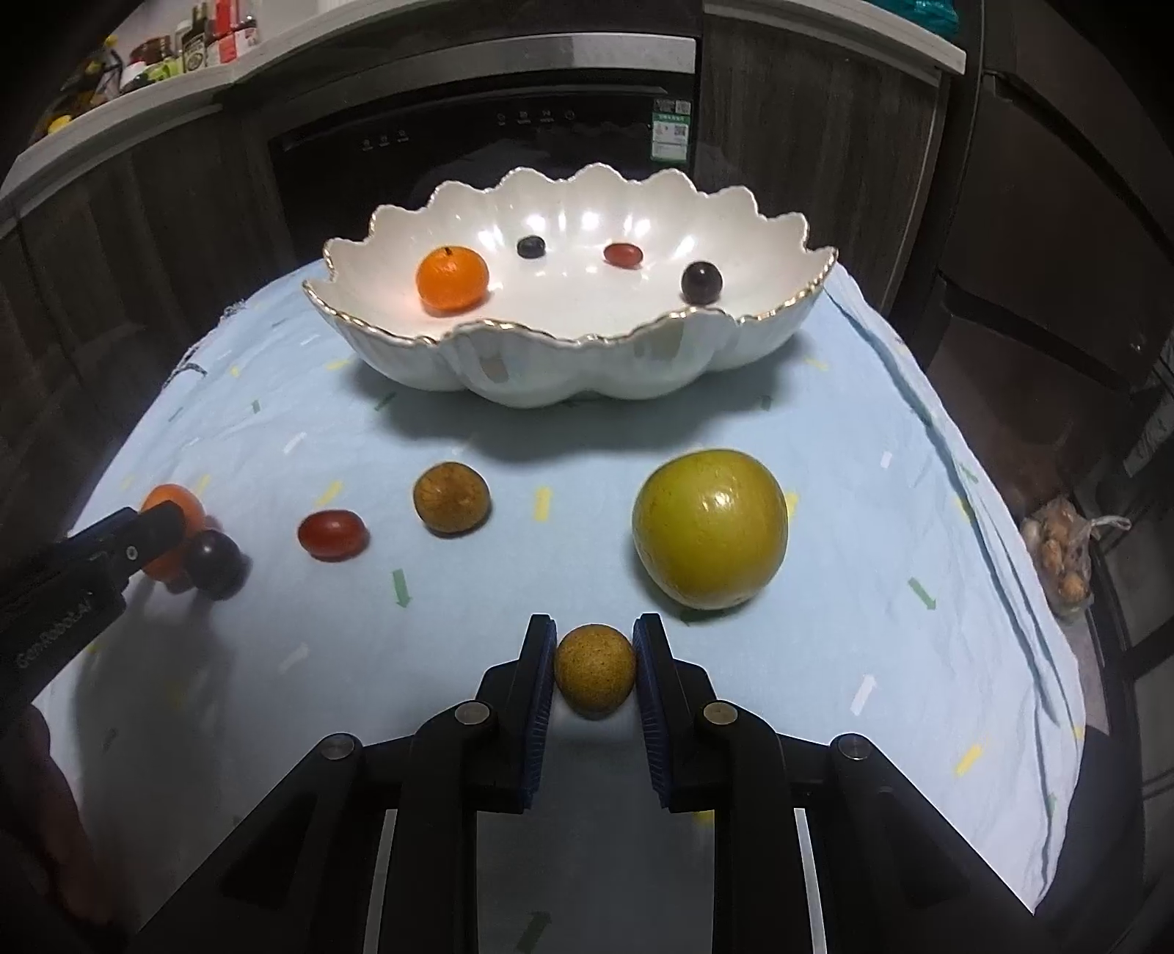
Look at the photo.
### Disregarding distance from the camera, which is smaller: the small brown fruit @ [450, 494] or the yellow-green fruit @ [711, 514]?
the small brown fruit

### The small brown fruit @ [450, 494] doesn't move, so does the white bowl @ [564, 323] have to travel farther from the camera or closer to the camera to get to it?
closer

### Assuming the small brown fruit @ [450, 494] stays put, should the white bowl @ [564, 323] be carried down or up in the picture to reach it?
down

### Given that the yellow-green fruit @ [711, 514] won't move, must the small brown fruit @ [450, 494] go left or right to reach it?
right

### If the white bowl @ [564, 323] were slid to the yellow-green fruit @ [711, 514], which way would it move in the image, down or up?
down

